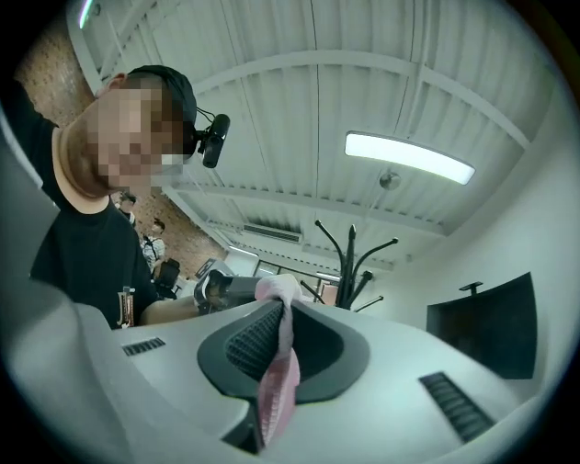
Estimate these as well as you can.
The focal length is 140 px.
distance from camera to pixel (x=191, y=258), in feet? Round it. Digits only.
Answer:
13
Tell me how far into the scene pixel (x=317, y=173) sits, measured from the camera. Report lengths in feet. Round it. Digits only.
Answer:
6
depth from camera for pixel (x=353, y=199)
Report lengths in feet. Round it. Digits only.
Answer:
6
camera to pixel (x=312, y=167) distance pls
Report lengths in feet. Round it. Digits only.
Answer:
5
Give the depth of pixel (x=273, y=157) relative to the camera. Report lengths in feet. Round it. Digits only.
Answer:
6
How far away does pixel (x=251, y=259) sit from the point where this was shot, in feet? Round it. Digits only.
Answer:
15
